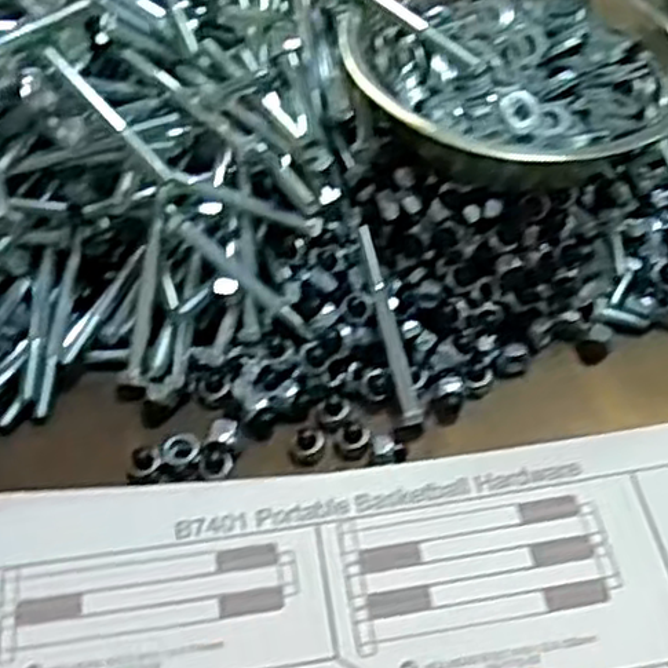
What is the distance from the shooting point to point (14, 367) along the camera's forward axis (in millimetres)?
484

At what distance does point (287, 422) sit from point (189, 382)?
0.056 metres

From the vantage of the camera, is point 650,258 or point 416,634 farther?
point 650,258

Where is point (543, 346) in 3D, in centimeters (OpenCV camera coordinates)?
(11.3, 0.7, 49.2)

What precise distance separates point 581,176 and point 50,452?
32.5cm

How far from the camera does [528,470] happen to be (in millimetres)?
425

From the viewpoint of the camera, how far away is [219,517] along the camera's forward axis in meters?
0.417

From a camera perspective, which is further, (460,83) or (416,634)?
(460,83)

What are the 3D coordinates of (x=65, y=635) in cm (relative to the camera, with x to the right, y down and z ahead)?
(-11.2, 12.6, 38.4)

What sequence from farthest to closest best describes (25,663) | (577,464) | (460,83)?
1. (460,83)
2. (577,464)
3. (25,663)

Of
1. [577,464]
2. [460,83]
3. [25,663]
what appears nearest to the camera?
[25,663]

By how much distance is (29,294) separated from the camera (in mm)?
495

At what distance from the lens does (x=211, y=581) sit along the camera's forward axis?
39.9 centimetres

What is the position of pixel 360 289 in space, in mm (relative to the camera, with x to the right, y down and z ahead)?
(14, -23, 479)

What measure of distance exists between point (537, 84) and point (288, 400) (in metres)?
0.228

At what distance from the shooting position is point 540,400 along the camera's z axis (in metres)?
0.483

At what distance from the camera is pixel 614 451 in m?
0.429

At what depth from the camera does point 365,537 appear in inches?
16.11

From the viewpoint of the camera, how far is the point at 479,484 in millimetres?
423

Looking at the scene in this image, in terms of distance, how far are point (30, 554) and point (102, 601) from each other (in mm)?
42

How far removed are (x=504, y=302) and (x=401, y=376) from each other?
7.4 cm

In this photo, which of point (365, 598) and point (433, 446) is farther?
point (433, 446)

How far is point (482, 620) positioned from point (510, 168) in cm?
23.1
